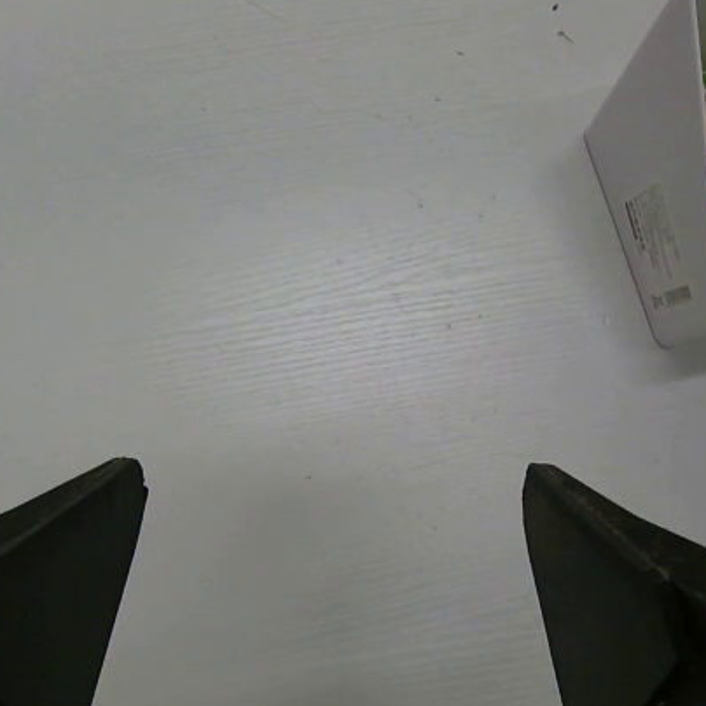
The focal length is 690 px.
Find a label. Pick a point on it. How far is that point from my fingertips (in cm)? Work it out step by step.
Where the fingertips would meet: pixel (329, 479), depth ≈ 14.9 cm
Label: pixel (652, 229), depth ≈ 35.7 cm
Forward = object depth − fingertip depth = 35.7 − 14.9 = 20.8 cm
Right of the fingertips ≈ 16.2 cm
Down from the fingertips ≈ -10.7 cm
Total distance = √(forward² + right² + down²) = √(20.8² + 16.2² + (-10.7)²) = 28.5 cm
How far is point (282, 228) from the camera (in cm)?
39.9
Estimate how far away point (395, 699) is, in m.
0.370
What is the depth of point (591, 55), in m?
0.415
